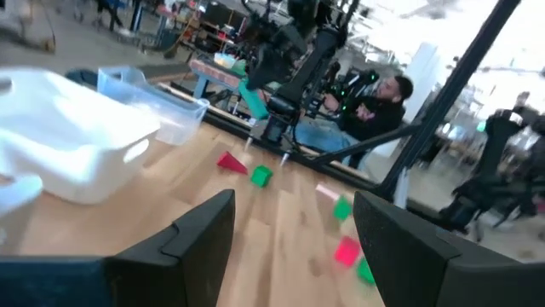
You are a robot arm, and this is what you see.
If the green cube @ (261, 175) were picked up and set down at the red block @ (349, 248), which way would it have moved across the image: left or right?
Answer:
right
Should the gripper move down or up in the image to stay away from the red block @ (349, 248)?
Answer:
up
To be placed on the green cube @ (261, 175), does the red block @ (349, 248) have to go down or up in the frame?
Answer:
up
